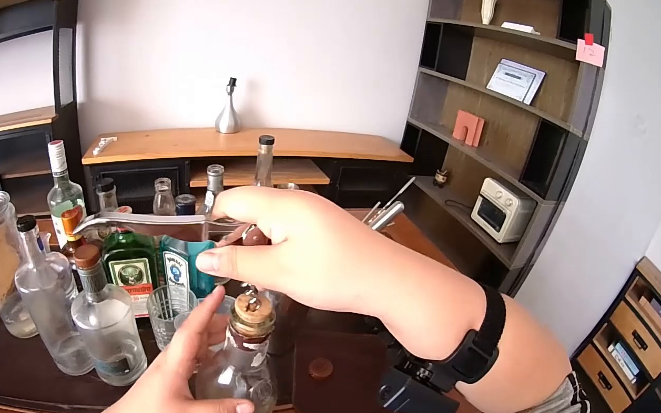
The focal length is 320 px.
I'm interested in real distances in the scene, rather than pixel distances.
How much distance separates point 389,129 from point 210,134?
130.8 centimetres

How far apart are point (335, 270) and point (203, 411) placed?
0.494 ft

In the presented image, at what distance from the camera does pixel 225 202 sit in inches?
7.23

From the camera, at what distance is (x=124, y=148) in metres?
1.317

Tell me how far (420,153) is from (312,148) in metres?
0.820

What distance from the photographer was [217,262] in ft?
0.584

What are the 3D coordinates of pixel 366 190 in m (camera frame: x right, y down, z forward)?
(0.226, -0.103, 2.033)

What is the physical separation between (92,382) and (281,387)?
310 millimetres

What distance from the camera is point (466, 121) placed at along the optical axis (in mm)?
1916

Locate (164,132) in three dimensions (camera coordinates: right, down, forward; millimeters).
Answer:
(-885, -424, 1561)

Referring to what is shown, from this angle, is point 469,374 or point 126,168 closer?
point 469,374

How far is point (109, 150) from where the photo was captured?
1266 mm

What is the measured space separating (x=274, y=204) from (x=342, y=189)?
174.5 centimetres

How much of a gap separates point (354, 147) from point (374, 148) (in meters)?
0.136

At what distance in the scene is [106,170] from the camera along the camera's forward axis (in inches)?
48.50

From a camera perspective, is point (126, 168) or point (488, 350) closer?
point (488, 350)

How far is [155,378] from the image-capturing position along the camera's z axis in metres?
0.201

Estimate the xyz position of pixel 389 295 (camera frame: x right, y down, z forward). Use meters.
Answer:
(0.034, 0.049, 0.177)

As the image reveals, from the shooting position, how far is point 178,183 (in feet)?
4.750

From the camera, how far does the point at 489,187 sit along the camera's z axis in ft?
5.728
